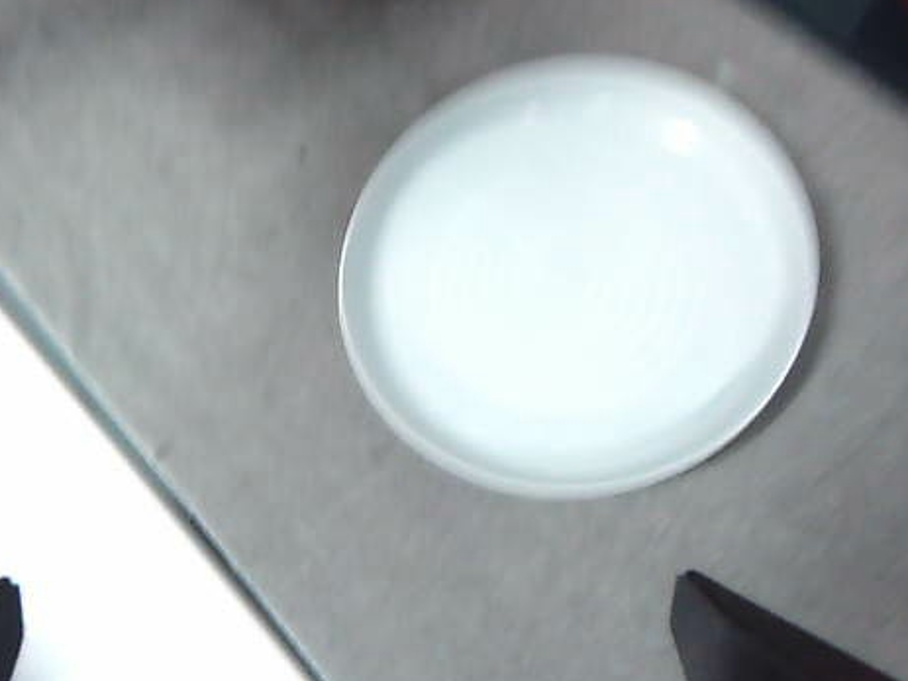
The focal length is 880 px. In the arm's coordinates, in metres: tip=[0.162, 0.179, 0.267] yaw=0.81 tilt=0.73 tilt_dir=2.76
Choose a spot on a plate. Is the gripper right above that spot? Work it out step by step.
Plate: pixel (581, 254)
Where the gripper would land: (538, 639)
Error right in the image ≈ 0.026 m
Error up in the image ≈ 0.156 m
Image right, in the arm's axes = (cos(yaw), sin(yaw)) = (cos(0.81), sin(0.81)) = (0.689, 0.724)
Image up, in the arm's axes = (-sin(yaw), cos(yaw)) = (-0.724, 0.689)
Move = error right · image right + error up · image up = 0.026 · (0.689, 0.724) + 0.156 · (-0.724, 0.689) = (-0.095, 0.126) m
Target = tip + move = (0.162, 0.179) + (-0.095, 0.126) = (0.067, 0.305) m
Length of the move = √((-0.095)² + 0.126²) = 0.158 m
Lined up (within 0.02 m)? 0.158 ≥ 0.02, so no
